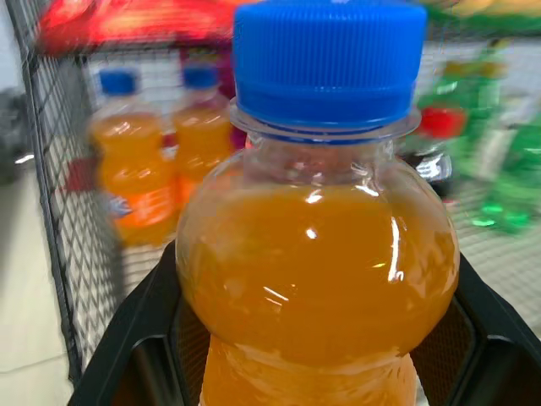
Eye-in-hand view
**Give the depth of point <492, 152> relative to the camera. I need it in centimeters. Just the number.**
36.3

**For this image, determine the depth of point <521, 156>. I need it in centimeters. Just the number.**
32.8

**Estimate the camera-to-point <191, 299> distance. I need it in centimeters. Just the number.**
6.6

